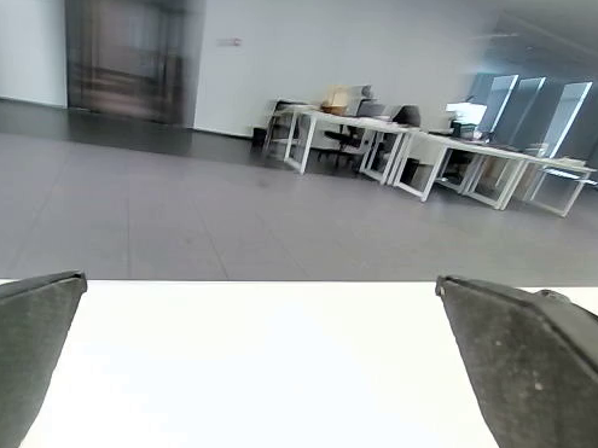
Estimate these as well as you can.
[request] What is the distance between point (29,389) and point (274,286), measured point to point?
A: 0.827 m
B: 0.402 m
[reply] B
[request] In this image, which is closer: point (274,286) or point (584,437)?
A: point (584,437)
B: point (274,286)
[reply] A
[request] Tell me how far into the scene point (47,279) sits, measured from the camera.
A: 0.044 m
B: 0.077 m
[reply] B
